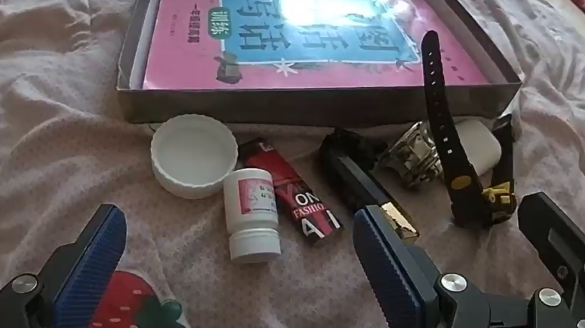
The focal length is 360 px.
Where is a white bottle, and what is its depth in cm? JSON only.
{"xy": [253, 236], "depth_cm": 16.7}
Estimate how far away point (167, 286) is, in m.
0.17
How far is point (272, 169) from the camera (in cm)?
21.2
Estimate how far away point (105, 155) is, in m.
0.21
